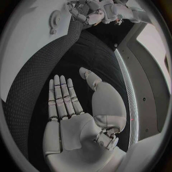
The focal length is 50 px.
the spot at (108, 73) distance from lens	106.6 cm
the spot at (104, 73) camera range	99.3 cm
camera-to-spot at (122, 65) distance	160.9 cm
the spot at (98, 61) camera depth	107.5 cm
